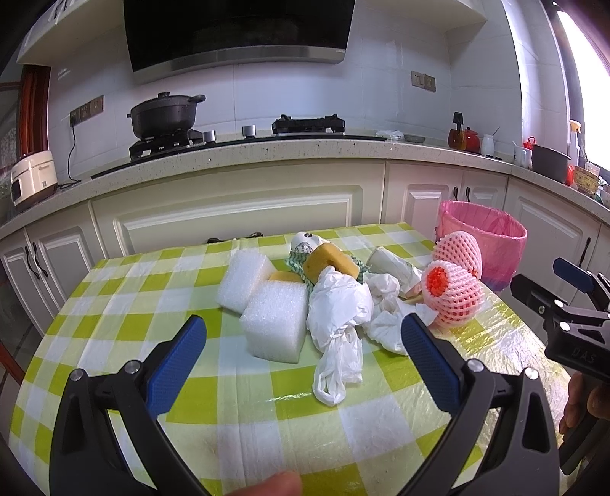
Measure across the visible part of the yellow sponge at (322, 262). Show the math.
Actual size: about 6.5 cm
Edge pixels: (303, 265), (351, 259)
Apparent size = sqrt((351 - 303)^2 + (265 - 259)^2) = 48 px
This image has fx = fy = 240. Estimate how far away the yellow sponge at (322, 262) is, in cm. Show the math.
Distance from the camera = focal length * actual size / apparent size = 240 * 6.5 / 48 = 32.5 cm
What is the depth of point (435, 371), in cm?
7.3
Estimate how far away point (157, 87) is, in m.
0.701
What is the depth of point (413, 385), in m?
0.193
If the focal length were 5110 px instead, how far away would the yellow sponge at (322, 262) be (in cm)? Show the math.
Distance from the camera = focal length * actual size / apparent size = 5110 * 6.5 / 48 = 692.0 cm
